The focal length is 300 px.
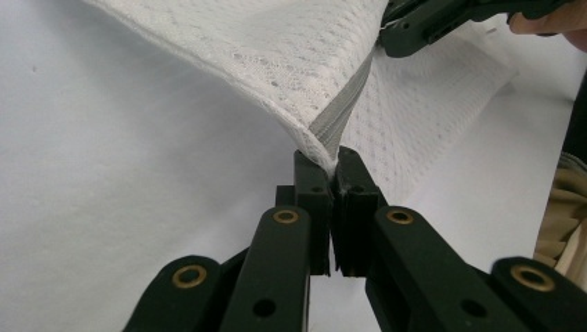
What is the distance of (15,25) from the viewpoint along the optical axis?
0.112m

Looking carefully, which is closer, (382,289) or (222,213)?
(382,289)

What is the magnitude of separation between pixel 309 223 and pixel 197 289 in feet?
0.092

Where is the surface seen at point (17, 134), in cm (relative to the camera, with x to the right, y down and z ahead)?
(-9.4, -1.1, 10.2)

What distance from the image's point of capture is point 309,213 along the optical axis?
7.8cm

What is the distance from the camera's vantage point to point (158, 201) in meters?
0.114

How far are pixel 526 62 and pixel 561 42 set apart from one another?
0.311 ft

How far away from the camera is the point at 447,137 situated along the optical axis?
0.200m

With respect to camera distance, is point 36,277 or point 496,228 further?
point 496,228

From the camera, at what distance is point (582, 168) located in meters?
0.267

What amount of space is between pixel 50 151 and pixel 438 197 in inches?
7.42

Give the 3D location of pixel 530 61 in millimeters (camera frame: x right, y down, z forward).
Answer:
(229, -101, 287)

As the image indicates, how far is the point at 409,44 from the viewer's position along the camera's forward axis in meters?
0.151

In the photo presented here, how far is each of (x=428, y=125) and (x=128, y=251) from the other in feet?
0.595

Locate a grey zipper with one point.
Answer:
(344, 111)

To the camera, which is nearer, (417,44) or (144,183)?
(144,183)

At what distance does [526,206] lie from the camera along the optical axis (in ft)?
0.704

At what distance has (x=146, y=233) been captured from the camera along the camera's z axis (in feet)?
0.359
